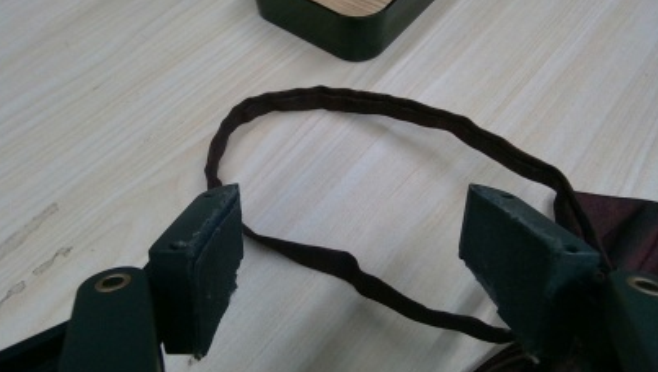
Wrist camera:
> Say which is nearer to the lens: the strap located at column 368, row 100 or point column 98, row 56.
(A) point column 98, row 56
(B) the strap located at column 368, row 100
(B)
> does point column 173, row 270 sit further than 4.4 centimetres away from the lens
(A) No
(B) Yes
(B)
